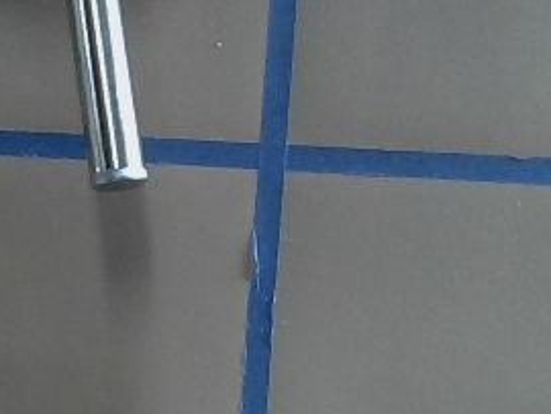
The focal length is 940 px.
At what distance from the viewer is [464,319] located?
36.1cm

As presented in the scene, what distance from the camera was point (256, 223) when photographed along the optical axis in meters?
0.359

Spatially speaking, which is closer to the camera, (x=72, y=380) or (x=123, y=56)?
(x=123, y=56)

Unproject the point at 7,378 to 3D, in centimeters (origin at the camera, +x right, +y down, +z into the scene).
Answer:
(-10.3, 6.6, 35.2)

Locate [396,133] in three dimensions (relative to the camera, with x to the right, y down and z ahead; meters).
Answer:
(0.044, -0.027, 0.363)

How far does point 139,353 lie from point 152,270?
0.032m

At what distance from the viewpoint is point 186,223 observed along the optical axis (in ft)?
1.175

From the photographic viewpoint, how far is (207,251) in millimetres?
358

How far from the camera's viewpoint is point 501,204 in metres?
0.364

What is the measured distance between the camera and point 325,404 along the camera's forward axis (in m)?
0.358

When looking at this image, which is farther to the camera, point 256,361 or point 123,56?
point 256,361

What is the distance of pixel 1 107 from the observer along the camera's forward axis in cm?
35.6

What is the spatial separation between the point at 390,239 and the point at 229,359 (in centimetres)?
7.5

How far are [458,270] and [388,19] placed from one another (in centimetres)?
9.6

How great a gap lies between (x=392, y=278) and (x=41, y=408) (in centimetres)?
14.2

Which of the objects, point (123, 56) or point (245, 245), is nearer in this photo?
point (123, 56)

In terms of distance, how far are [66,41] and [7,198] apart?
0.065 meters

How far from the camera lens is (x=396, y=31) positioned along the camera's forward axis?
364mm

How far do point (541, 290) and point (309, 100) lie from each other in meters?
0.110

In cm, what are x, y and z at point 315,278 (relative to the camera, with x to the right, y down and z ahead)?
(1.5, 2.7, 35.9)

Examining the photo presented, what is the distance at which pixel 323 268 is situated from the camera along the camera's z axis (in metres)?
0.360
